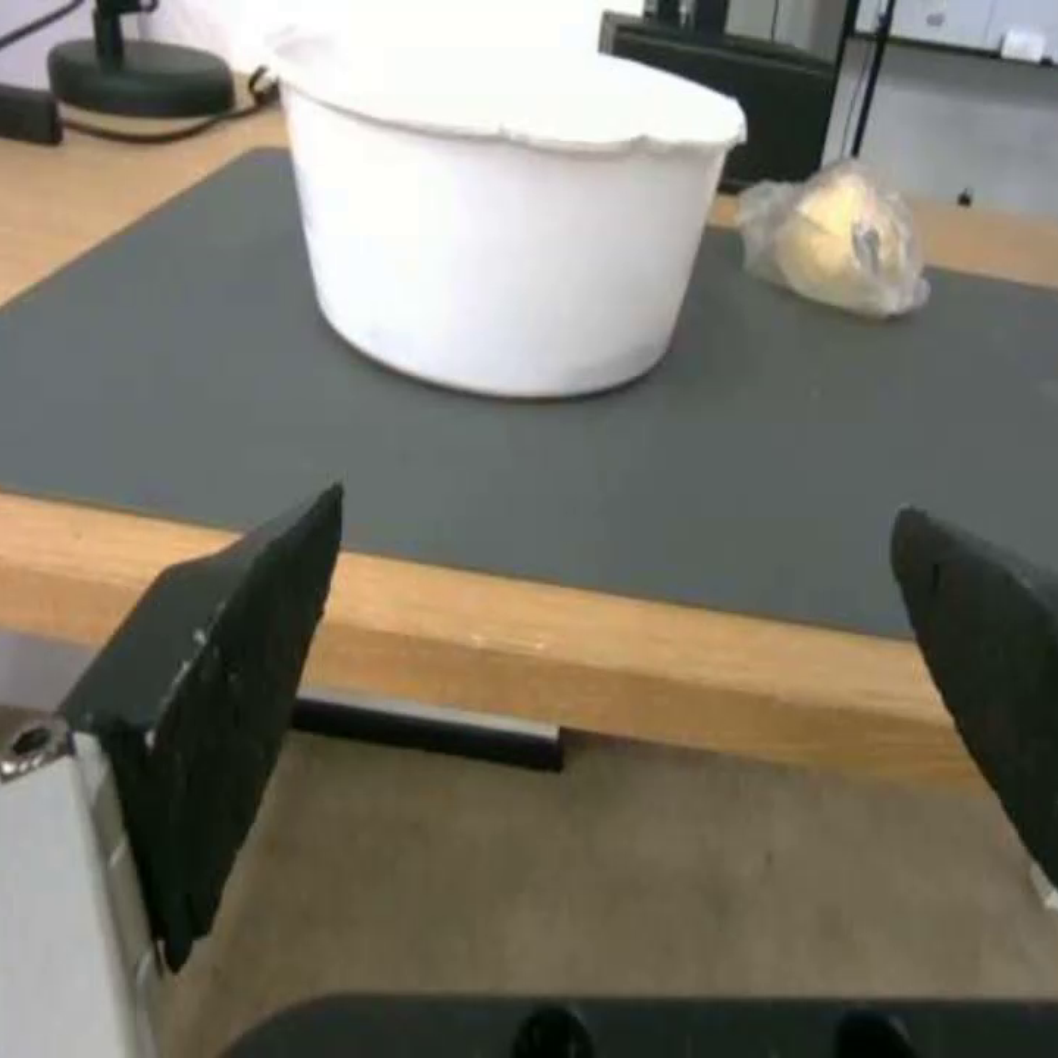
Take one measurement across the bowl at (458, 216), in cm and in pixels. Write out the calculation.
True size ≈ 18.2 cm
Opposite edges: (299, 204), (699, 236)
Size in the image = √((699 - 299)² + (236 - 204)²) = 401 px
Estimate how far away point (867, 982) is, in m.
1.04
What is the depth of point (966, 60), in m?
2.71
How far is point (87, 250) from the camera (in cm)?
38.5
